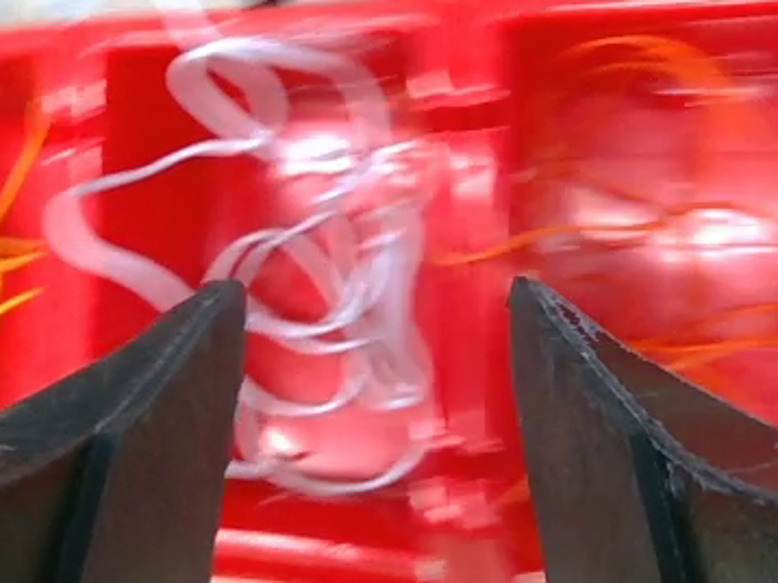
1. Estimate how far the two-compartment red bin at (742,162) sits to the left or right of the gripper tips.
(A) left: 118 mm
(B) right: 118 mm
B
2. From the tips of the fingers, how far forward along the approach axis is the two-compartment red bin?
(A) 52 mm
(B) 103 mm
B
